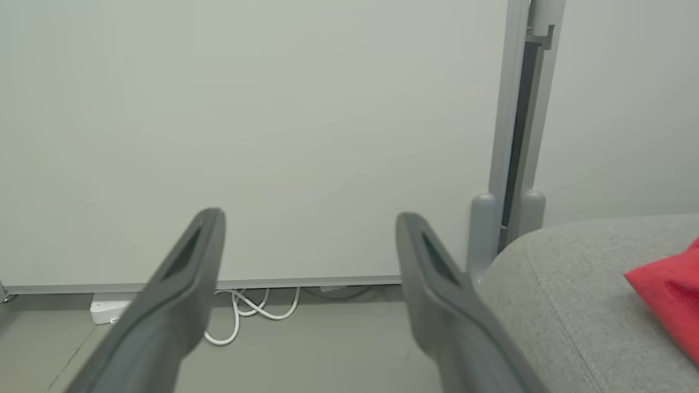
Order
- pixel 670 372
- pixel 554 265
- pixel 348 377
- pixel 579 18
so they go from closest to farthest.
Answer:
pixel 670 372 < pixel 554 265 < pixel 579 18 < pixel 348 377

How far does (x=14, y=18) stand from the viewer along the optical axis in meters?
0.590

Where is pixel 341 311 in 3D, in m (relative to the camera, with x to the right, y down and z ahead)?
(-0.018, 0.223, 0.838)

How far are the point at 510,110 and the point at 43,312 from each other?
0.977 meters

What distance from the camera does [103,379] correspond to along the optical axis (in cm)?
6.1

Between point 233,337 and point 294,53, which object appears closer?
point 294,53

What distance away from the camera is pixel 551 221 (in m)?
0.766

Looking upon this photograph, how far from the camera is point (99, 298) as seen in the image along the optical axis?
0.836 m

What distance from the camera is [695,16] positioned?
24.29 inches

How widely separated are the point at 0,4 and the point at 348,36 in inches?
20.11

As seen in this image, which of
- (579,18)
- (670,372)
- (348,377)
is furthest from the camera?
(348,377)

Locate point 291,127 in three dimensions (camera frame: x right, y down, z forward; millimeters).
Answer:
(-93, -108, 676)

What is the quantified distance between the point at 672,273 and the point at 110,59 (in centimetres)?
70.5

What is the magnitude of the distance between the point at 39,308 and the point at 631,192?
1152 millimetres

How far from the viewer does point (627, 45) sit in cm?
63.5

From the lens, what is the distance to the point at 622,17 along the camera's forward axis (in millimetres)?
618

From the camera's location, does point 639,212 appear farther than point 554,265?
Yes

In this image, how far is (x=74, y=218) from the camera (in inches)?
29.11

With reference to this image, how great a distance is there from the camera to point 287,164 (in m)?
0.703

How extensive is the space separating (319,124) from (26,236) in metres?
0.591

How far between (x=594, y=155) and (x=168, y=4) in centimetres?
68.2

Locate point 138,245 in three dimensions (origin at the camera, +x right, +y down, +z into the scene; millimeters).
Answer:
(-390, 91, 766)

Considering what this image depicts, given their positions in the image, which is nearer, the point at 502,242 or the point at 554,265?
the point at 554,265
